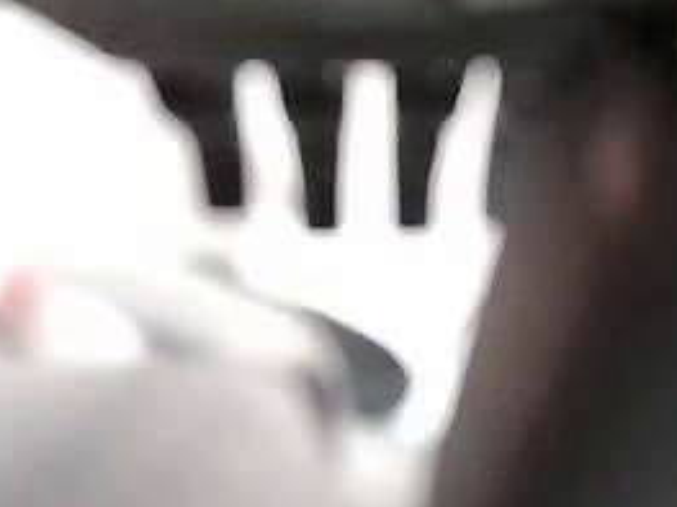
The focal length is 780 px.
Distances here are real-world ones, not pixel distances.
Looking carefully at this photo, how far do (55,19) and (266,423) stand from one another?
0.061 meters

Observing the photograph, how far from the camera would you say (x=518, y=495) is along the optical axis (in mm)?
63

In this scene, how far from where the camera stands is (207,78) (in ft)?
0.331

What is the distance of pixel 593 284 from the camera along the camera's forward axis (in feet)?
0.176

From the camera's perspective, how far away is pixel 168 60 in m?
0.077

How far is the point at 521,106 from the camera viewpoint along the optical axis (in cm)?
7.0

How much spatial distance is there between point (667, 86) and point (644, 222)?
0.034 ft

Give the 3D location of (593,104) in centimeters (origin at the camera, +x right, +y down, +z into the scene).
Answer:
(1.9, -1.1, 5.8)

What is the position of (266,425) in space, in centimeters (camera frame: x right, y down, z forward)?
(-1.0, 2.4, 10.9)

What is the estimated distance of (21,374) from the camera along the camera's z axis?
105mm

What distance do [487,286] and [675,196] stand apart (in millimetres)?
22

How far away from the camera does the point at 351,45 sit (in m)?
0.069

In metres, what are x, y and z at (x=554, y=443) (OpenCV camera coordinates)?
(0.017, 0.015, 0.059)

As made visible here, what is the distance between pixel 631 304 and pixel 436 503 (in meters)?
0.037

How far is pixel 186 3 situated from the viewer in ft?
0.212

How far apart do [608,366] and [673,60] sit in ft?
0.074

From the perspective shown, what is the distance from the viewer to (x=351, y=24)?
0.066 meters
